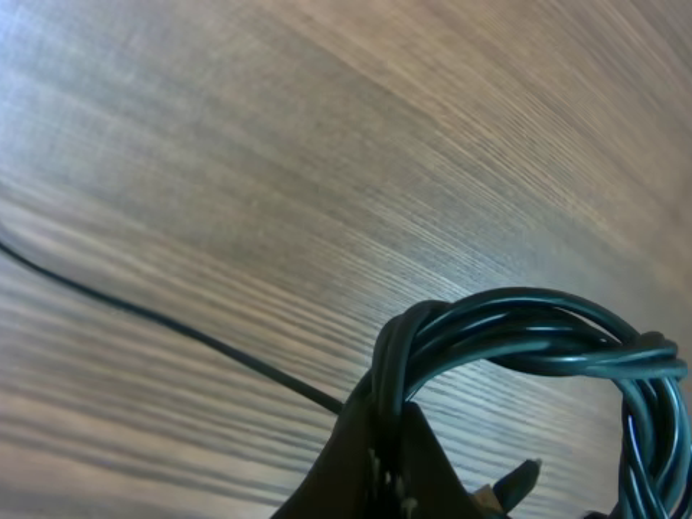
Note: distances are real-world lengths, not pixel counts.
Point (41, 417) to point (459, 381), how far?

23.0cm.

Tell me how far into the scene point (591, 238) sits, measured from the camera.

32.9cm.

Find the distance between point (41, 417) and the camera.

22.8cm.

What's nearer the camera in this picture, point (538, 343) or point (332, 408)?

Point (538, 343).

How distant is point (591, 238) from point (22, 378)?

35.1cm.

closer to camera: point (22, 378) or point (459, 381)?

Point (22, 378).

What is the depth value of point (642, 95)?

32.7cm.

